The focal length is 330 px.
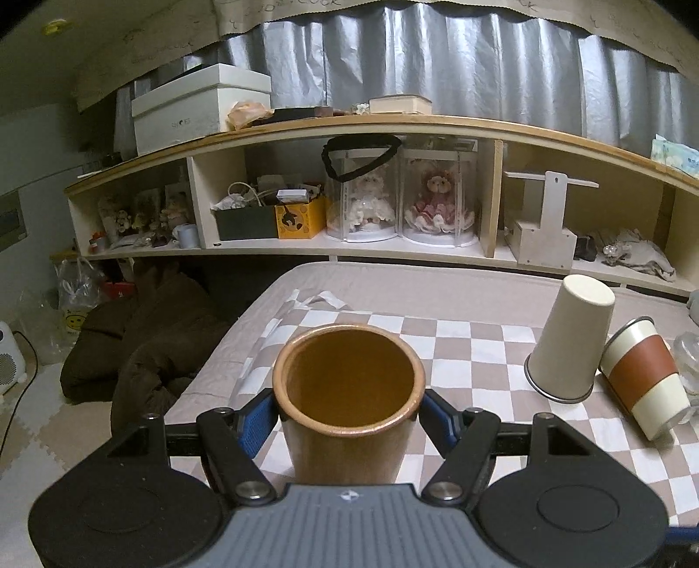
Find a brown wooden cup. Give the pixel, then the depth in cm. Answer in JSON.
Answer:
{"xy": [347, 406], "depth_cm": 17.7}

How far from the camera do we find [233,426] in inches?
4.00

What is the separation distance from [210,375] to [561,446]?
43.3cm

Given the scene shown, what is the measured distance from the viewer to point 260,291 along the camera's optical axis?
864 millimetres

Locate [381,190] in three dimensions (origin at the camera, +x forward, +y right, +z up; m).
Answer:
(0.729, 0.076, 0.305)

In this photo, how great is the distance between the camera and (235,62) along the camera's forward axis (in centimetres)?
77.4

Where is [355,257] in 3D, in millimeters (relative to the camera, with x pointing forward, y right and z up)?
(735, 16, 141)

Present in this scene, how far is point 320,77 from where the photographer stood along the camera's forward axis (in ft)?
2.635

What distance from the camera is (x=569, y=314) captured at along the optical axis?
0.242 metres

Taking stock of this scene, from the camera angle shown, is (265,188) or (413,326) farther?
(265,188)

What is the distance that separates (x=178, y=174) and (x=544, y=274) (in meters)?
1.151

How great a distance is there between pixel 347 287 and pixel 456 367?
318 mm

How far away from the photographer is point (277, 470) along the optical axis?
231mm

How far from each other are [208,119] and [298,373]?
2.406 ft

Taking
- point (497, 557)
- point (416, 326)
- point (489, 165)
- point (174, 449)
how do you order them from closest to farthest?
point (497, 557), point (174, 449), point (416, 326), point (489, 165)

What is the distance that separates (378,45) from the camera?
0.683 metres

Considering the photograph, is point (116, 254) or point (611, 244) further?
point (116, 254)

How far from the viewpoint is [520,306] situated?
49.4cm
